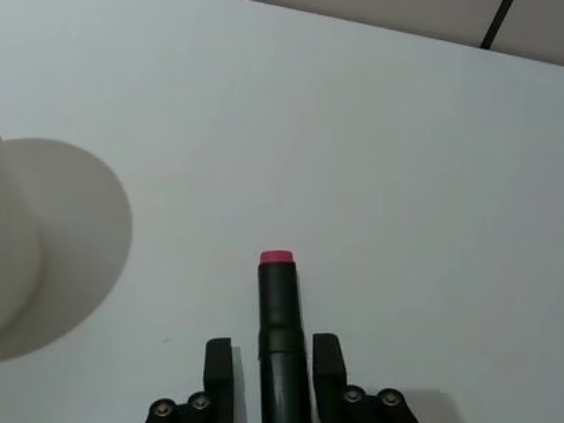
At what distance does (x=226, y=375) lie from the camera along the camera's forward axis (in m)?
0.161

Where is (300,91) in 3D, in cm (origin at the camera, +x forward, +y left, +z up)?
(26.1, -0.9, 5.8)

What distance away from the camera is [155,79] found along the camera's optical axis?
0.857ft

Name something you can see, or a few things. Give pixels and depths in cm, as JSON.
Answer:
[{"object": "red-tipped pen", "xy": [277, 297], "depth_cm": 18.4}]

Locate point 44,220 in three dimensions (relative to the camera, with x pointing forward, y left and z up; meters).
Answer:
(0.227, 0.101, -0.004)

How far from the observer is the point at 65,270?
0.217 m

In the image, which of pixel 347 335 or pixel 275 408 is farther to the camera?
pixel 347 335

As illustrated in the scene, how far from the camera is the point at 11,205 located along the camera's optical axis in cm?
17.1

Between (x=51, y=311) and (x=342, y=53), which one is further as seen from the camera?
(x=342, y=53)

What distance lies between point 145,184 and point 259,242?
0.057m

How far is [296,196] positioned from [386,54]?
9.3 centimetres

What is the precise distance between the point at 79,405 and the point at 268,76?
0.547ft

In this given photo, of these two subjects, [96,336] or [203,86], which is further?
[203,86]

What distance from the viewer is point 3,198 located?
0.533 feet

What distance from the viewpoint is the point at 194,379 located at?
0.203 meters

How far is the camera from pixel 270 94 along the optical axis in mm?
260

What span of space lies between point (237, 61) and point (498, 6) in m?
0.126

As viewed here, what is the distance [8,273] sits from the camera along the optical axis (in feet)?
0.600
